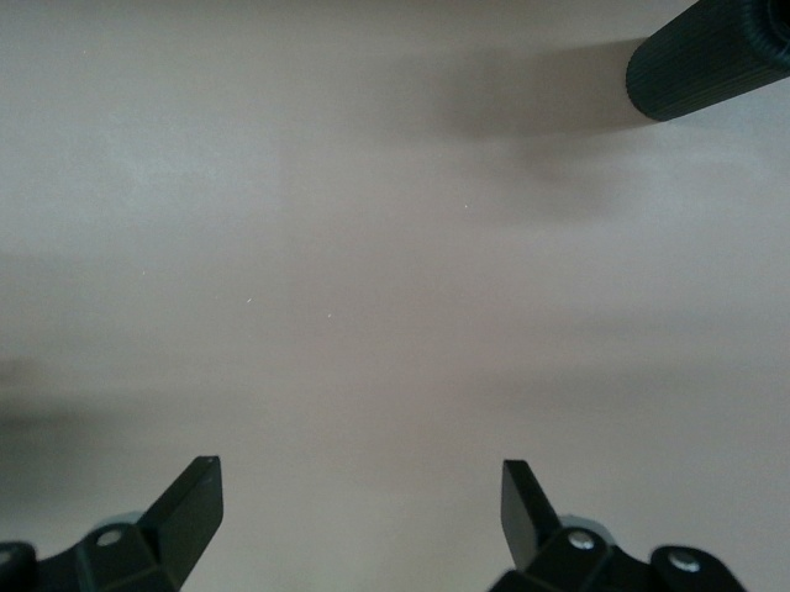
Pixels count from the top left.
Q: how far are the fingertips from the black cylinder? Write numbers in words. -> Eighteen inches.
